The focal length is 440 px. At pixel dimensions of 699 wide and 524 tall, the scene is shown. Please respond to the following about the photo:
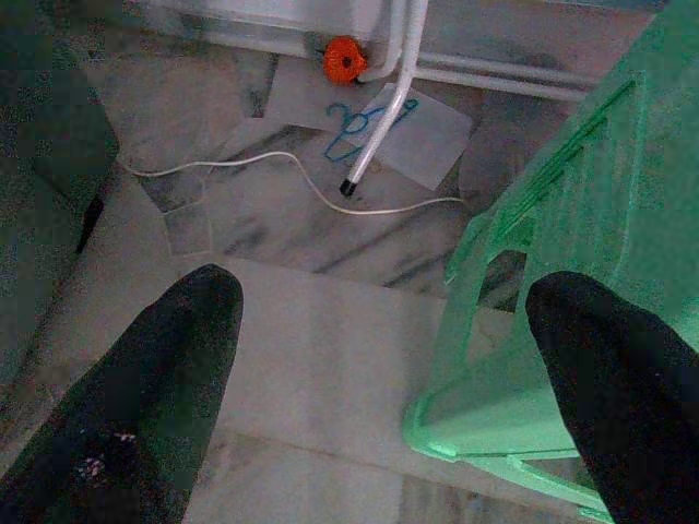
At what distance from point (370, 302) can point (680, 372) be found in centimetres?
72.0

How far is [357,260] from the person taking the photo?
0.807m

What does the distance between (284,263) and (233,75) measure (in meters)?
0.454

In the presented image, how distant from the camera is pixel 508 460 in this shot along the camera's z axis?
0.445m

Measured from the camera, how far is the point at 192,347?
2.84 inches

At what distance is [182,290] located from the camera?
8.4 centimetres

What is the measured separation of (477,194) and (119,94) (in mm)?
776

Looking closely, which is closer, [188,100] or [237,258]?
[237,258]

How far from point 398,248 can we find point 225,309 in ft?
2.402

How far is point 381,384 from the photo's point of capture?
72.8 centimetres

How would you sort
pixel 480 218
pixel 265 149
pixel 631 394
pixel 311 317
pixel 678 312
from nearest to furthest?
pixel 631 394 → pixel 678 312 → pixel 480 218 → pixel 311 317 → pixel 265 149

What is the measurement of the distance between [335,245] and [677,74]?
0.611m

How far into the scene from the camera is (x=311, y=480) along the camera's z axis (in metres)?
0.684

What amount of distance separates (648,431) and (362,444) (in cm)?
69.1

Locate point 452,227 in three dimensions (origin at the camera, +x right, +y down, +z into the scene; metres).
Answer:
(0.191, -0.056, 0.824)

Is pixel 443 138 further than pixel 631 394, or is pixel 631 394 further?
pixel 443 138

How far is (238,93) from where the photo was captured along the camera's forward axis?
0.943m

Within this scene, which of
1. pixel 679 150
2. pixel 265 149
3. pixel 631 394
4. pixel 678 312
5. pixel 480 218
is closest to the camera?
pixel 631 394

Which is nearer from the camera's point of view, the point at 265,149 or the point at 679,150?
the point at 679,150

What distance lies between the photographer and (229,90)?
94.7 centimetres

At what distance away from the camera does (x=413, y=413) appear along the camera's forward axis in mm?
639

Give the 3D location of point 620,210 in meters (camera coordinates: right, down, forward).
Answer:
(0.161, -0.028, 0.263)

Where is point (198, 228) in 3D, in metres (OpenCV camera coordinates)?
(-0.289, -0.055, 0.842)
